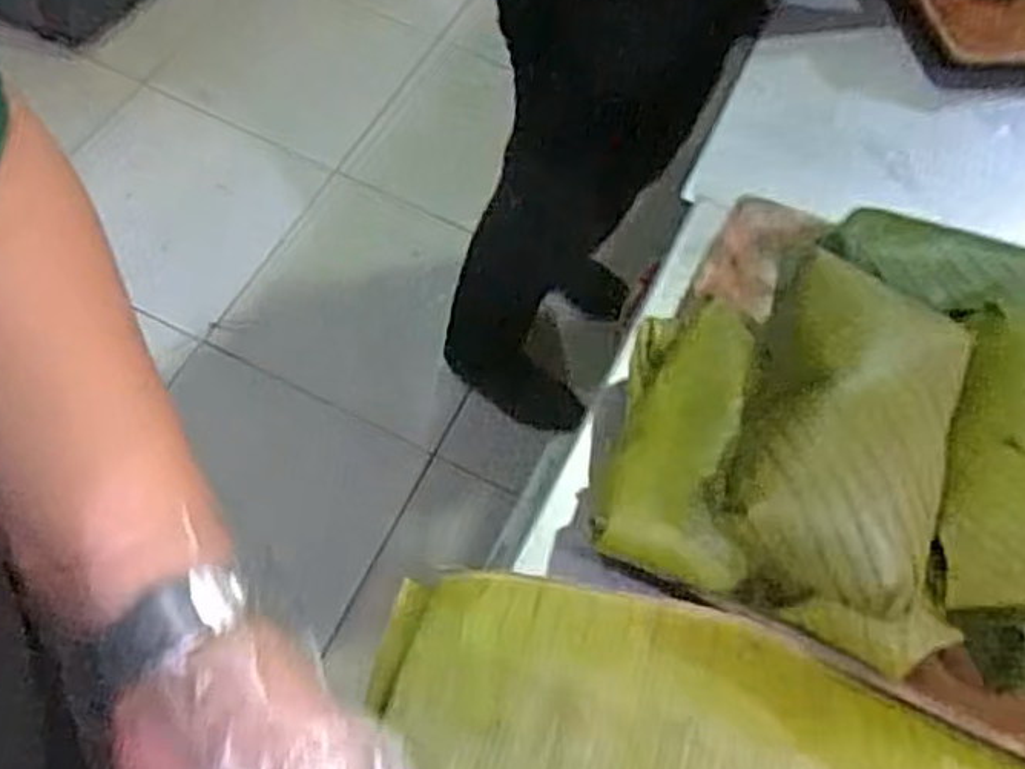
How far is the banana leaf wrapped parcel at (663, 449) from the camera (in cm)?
46.8
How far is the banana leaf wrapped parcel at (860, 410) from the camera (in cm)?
41.9
